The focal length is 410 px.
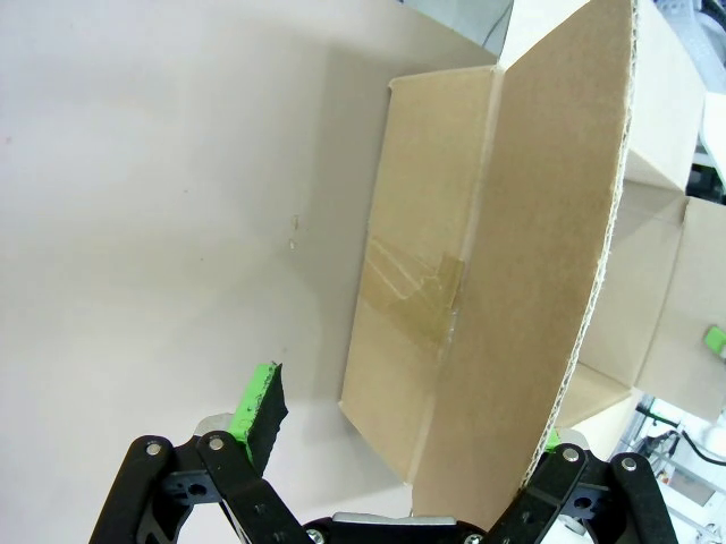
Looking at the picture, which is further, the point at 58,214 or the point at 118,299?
the point at 118,299

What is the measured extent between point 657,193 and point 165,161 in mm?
487

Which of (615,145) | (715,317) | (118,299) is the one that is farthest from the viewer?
(715,317)

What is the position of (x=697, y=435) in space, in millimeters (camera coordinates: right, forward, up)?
(1390, 1214, -659)

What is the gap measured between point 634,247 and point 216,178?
1.469 ft

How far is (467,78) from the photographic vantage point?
0.639 ft

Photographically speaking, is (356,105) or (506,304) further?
(356,105)

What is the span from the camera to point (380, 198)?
0.274 meters

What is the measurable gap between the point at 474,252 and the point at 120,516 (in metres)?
0.175

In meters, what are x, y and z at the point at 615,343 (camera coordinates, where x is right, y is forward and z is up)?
(0.305, 0.431, -0.080)

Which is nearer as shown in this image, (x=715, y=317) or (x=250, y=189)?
(x=250, y=189)

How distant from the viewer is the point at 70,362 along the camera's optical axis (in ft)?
0.689

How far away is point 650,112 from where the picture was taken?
25.6cm

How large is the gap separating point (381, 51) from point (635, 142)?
203 mm

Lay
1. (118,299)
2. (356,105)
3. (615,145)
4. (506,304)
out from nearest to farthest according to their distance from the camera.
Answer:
(615,145) < (506,304) < (118,299) < (356,105)

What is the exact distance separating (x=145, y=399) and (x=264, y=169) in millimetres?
172

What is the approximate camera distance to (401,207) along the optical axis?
9.88 inches

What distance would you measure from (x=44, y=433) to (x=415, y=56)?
0.376m

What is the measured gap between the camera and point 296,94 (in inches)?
9.26

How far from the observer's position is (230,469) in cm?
8.3

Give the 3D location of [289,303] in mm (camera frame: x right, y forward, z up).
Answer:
(-50, 277, -17)

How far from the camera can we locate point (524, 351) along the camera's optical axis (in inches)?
4.71

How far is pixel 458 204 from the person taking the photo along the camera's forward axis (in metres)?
0.204
